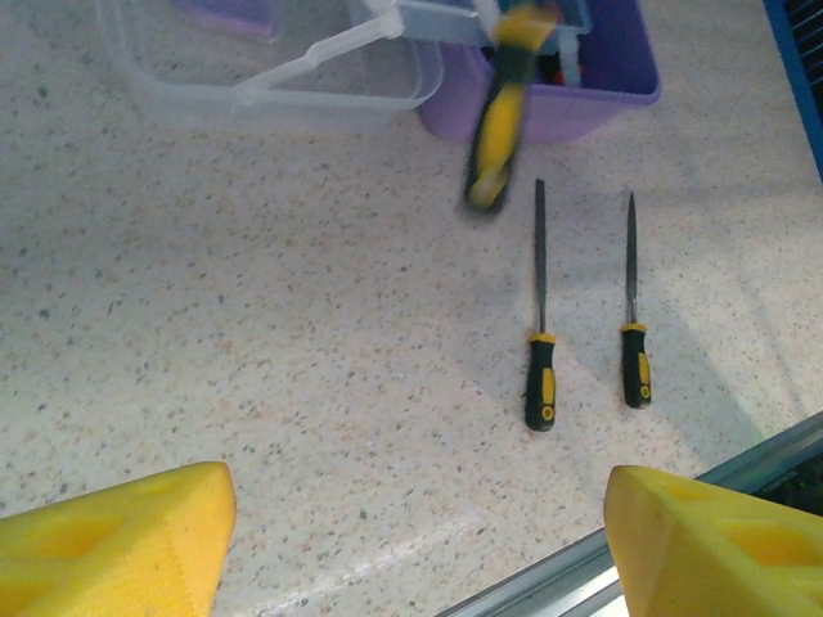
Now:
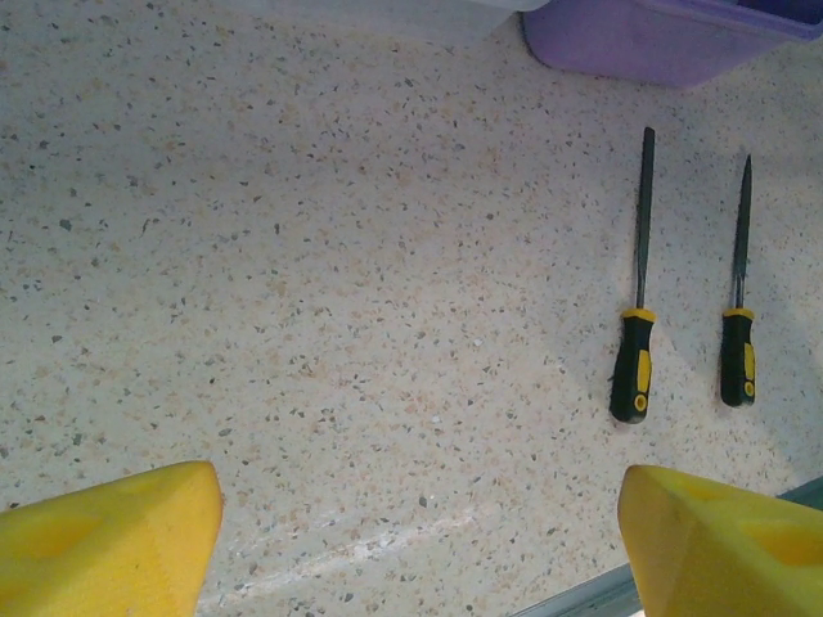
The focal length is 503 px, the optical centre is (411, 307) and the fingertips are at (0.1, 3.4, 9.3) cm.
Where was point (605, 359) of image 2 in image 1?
[517, 378]
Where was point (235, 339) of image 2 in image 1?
[192, 393]
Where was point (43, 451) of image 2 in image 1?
[35, 501]
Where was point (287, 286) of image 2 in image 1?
[233, 344]
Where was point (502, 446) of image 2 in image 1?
[430, 462]
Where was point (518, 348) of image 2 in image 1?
[438, 377]
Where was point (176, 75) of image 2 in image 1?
[129, 183]
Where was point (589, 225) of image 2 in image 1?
[493, 267]
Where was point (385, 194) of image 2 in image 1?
[310, 261]
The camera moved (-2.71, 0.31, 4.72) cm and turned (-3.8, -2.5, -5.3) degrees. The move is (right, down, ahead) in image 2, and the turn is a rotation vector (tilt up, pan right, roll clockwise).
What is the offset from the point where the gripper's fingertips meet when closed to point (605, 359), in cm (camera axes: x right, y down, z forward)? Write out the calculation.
Same point in image 1: (517, 378)
Lens distortion: small
Without the rotation = (517, 378) rotated by (3.8, 2.5, 5.3) degrees = (534, 355)
Parallax in x = 534 - 605 = -71 px
Pixels from centre = 534 - 411 = 123 px
Depth = (focal length · move right - pixels from centre · move ahead) / parallax = (503 · (-2.71) - 123 · 4.72) / (-71) = (-1363.13 - 580.56) / (-71) = -1943.69 / (-71) = 27.4 cm
Right of the camera = (x - centre x) · depth / focal length = (605 - 411) · 27.4 / 503 = 10.6 cm
Down from the camera = (y - centre y) · depth / focal length = (359 - 307) · 27.4 / 503 = 2.8 cm
Offset = (right, down, depth) - fingertips = (10.6, 2.8, 27.4) - (0.1, 3.4, 9.3) = (10.5, -0.6, 18.1) cm
Is that point where the fingertips would close? no
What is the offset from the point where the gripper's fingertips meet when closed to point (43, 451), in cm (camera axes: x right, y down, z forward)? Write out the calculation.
Same point in image 1: (35, 501)
Lens distortion: small
Without the rotation = (35, 501) rotated by (3.8, 2.5, 5.3) degrees = (61, 426)
Parallax in y = 426 - 451 = -25 px
Pixels from centre = 426 - 307 = 119 px
Depth = (focal length · move down - pixels from centre · move ahead) / parallax = (503 · 0.31 - 119 · 4.72) / (-25) = (155.93 - 561.68) / (-25) = -405.75 / (-25) = 16.2 cm
Right of the camera ≈ -12.1 cm
Down from the camera ≈ 4.7 cm
Offset = (right, down, depth) - fingertips = (-12.1, 4.7, 16.2) - (0.1, 3.4, 9.3) = (-12.2, 1.3, 6.9) cm
Is that point where the fingertips would close? no
